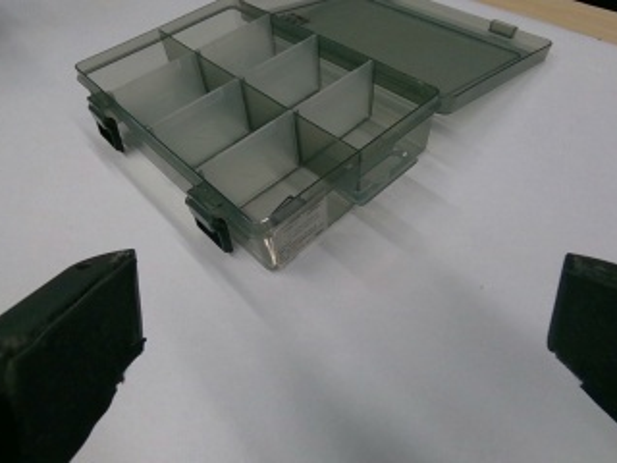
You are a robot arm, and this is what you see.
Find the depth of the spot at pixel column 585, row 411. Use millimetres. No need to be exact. 162
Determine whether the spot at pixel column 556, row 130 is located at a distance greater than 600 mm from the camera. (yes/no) No.
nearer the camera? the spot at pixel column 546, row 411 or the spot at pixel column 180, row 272 spot at pixel column 546, row 411
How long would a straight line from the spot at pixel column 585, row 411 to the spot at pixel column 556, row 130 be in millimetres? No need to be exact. 172
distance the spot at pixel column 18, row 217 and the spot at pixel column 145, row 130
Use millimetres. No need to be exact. 104
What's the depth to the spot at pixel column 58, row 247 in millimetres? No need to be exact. 234
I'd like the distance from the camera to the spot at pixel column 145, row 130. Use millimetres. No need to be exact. 223
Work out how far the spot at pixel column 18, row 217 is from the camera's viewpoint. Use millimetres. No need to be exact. 251
